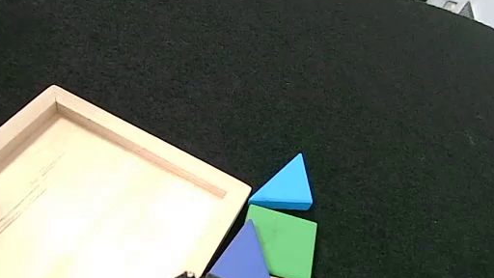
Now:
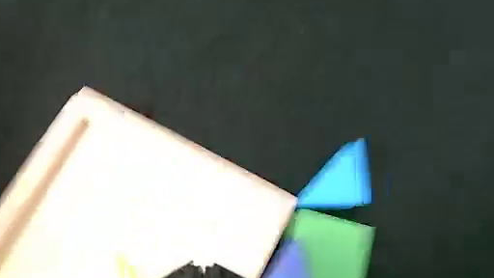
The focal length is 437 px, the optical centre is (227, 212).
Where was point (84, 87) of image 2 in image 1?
[52, 85]
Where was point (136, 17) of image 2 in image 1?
[106, 42]
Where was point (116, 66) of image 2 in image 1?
[84, 75]
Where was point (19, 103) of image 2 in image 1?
out of view
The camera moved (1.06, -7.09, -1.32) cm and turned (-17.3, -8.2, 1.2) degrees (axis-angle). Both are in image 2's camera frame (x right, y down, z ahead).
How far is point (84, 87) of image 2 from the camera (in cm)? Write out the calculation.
Same point in image 1: (52, 85)
Lens distortion: small
Without the rotation = (52, 85) rotated by (17.3, 8.2, -1.2) degrees = (98, -62)
Shift in y = -62 − 87 = -149 px
Pixels from centre = -62 − 212 = -274 px
Depth = (focal length × move down − pixels from centre × move ahead) ÷ shift = (437 × (-7.09) − (-274) × (-1.32)) ÷ (-149) = (-3098.33 − 361.68) ÷ (-149) = -3460.01 ÷ (-149) = 23.2 cm
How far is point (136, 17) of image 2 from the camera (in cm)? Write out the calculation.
Same point in image 1: (106, 42)
Lens distortion: small
Without the rotation = (106, 42) rotated by (17.3, 8.2, -1.2) degrees = (150, -124)
Shift in y = -124 − 17 = -141 px
Pixels from centre = -124 − 212 = -336 px
Depth = (focal length × move down − pixels from centre × move ahead) ÷ shift = (437 × (-7.09) − (-336) × (-1.32)) ÷ (-141) = (-3098.33 − 443.52) ÷ (-141) = -3541.85 ÷ (-141) = 25.1 cm
